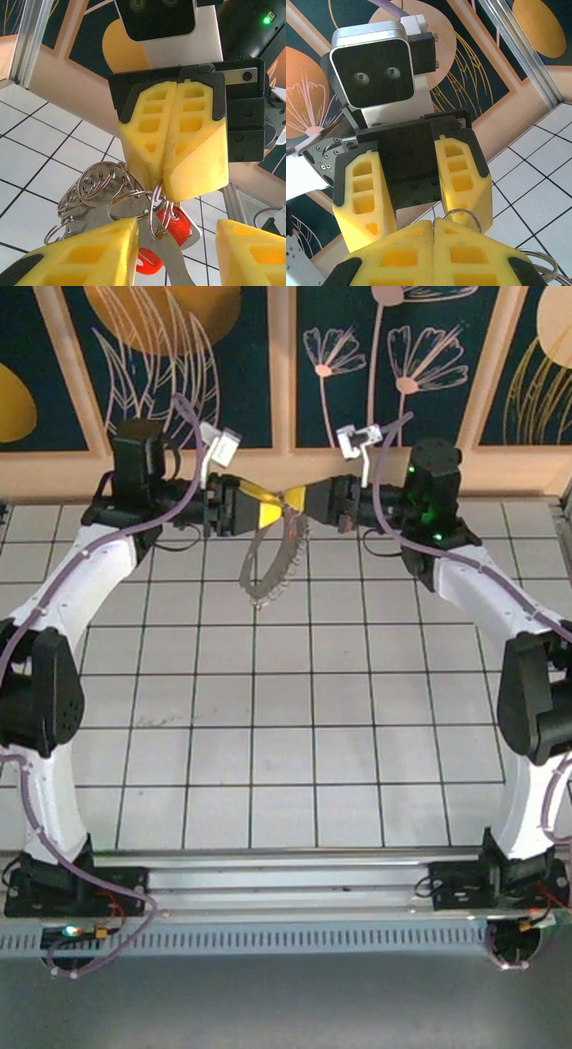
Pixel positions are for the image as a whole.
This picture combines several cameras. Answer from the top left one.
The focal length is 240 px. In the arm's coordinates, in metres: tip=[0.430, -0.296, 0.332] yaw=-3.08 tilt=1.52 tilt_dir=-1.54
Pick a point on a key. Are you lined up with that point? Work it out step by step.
Key: pixel (181, 231)
Where the gripper would land if lowered vertically: (174, 234)
Error right in the picture ≈ 0.007 m
Error up in the picture ≈ 0.010 m
Picture right, in the arm's axes = (cos(yaw), sin(yaw)) = (cos(-3.08), sin(-3.08)) = (-0.998, -0.062)
Picture up, in the arm's axes = (-sin(yaw), cos(yaw)) = (0.062, -0.998)
Move = error right · picture right + error up · picture up = 0.007 · (-0.998, -0.062) + 0.010 · (0.062, -0.998) = (-0.006, -0.010) m
Target = tip + move = (0.430, -0.296) + (-0.006, -0.010) = (0.424, -0.306) m
Distance to move = √((-0.006)² + (-0.010)²) = 0.012 m
Lined up (within 0.02 m)? 0.012 < 0.02, so yes
